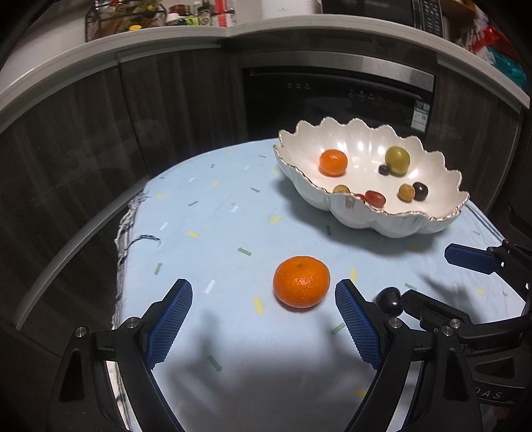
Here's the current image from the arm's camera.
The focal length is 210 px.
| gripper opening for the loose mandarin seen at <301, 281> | 4.6 centimetres |
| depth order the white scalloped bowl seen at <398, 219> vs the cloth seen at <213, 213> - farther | The cloth |
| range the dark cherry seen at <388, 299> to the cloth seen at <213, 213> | 22.1 centimetres |
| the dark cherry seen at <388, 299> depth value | 13.9 centimetres |
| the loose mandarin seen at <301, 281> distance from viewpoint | 14.7 centimetres |
